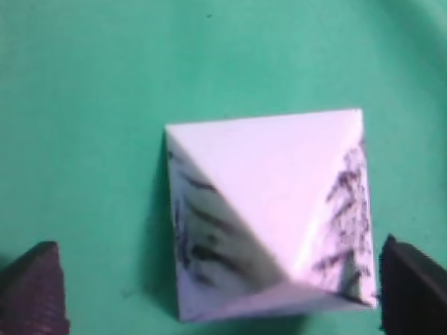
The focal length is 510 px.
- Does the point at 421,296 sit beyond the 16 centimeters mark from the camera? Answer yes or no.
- No.
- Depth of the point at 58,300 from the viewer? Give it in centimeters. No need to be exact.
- It's 11 centimeters away.
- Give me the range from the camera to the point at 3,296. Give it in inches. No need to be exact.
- That's 4 inches.
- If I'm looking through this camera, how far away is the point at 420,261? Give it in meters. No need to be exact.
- 0.11 meters.
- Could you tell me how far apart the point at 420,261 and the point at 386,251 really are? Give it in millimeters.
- That's roughly 8 millimeters.
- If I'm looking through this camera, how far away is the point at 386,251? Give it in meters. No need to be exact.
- Around 0.11 meters.
